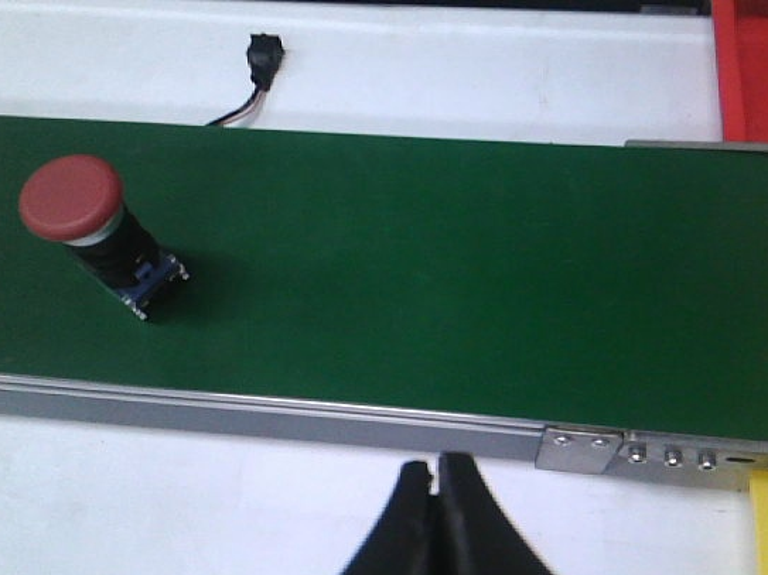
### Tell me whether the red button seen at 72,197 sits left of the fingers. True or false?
true

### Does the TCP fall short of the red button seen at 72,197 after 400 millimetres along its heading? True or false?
false

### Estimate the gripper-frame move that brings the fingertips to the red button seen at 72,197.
137 millimetres left, 23 millimetres up, 160 millimetres forward

